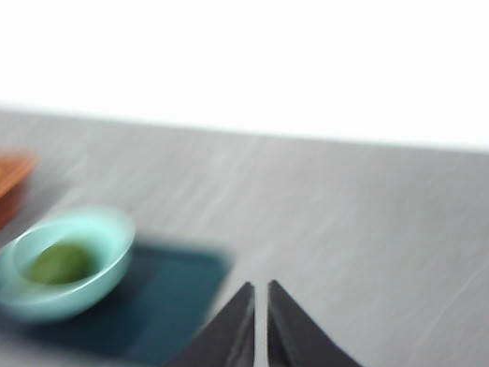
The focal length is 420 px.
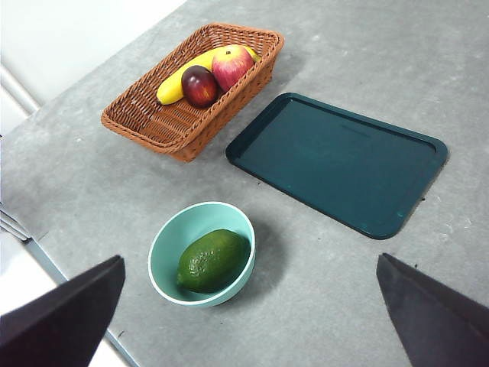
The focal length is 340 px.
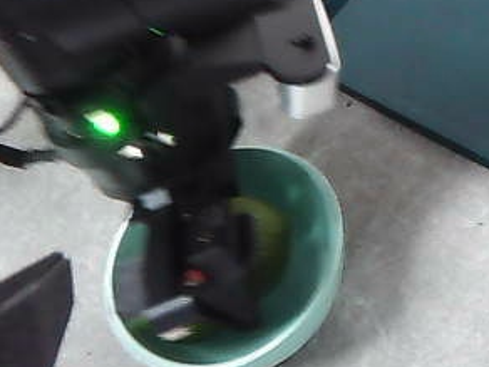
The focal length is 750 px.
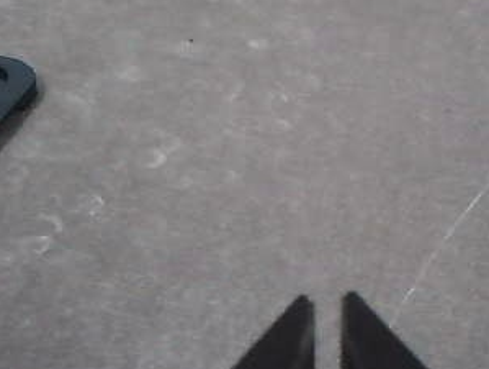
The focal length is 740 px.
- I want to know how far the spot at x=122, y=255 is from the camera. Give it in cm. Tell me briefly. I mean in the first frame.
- 43.7 centimeters.
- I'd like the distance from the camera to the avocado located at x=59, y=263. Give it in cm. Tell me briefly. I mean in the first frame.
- It's 42.0 centimeters away.
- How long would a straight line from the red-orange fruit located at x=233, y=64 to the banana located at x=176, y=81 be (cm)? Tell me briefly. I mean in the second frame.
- Best guess: 10.9 centimeters.
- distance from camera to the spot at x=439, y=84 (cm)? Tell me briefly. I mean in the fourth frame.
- I'd estimate 44.1 centimeters.
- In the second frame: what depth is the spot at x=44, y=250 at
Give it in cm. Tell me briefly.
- It's about 49.7 centimeters away.
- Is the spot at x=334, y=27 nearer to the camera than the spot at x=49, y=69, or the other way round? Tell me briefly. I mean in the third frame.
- The spot at x=49, y=69, it seems.
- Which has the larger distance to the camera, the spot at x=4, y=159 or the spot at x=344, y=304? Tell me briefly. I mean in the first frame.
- The spot at x=4, y=159 is the farther one.
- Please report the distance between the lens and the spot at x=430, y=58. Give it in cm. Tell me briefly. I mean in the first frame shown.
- The camera is 63.9 centimeters from the spot at x=430, y=58.
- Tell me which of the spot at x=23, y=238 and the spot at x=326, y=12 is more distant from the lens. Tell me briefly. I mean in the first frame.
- The spot at x=326, y=12 is the more distant one.
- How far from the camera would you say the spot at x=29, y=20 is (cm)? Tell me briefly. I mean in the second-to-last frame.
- Approximately 24.8 centimeters.
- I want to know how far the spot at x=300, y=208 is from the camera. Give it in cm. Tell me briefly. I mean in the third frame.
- It's 39.2 centimeters away.
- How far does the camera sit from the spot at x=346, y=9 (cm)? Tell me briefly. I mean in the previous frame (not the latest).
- That's 51.2 centimeters.
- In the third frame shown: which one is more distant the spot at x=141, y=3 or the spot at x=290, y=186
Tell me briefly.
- The more distant is the spot at x=290, y=186.
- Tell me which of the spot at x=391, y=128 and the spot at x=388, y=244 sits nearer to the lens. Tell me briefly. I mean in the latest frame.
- The spot at x=388, y=244, I think.
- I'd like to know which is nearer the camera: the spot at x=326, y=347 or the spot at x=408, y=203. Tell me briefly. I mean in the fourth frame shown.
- The spot at x=326, y=347, it seems.
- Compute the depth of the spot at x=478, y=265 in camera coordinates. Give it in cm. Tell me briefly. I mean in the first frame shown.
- I'd say 47.7 centimeters.
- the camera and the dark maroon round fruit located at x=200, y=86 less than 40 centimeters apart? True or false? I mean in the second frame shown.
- False
